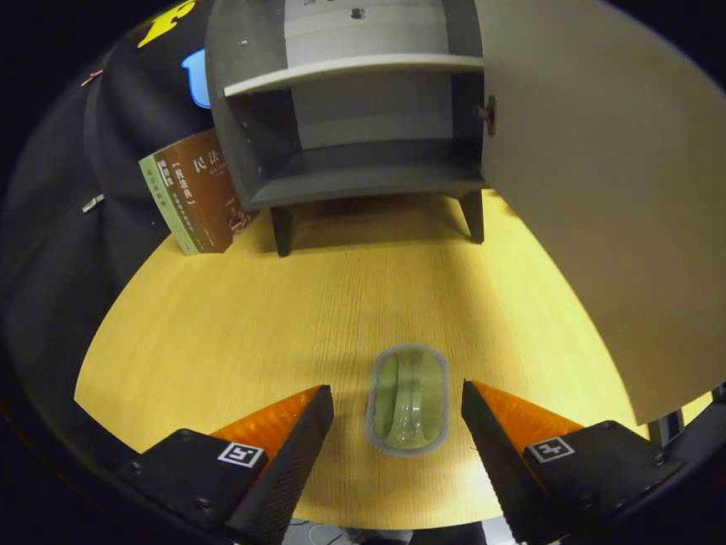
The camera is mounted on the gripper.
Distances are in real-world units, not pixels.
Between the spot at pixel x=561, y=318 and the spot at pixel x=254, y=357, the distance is 37.6 centimeters.
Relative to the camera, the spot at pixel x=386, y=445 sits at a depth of 19.6 centimeters.
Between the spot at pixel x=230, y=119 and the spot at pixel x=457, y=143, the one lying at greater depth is the spot at pixel x=457, y=143.
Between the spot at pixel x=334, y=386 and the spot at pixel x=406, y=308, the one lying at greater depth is the spot at pixel x=406, y=308.
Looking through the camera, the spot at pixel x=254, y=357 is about 29.8 centimeters away.
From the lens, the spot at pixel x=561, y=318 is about 26.6 centimeters away.
